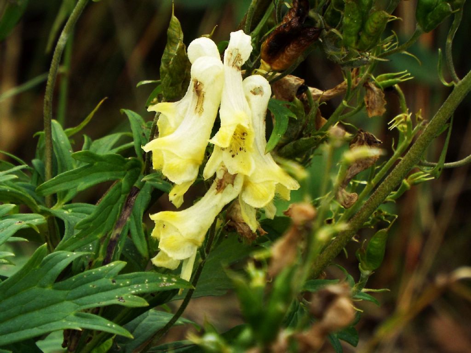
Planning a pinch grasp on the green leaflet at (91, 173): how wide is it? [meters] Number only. 0.006
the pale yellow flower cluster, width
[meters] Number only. 0.023
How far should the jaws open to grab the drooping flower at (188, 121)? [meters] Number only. 0.010
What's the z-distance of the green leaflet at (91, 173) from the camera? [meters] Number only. 0.156
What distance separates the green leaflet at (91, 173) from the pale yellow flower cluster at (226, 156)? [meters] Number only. 0.026
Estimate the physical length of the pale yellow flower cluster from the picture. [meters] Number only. 0.038
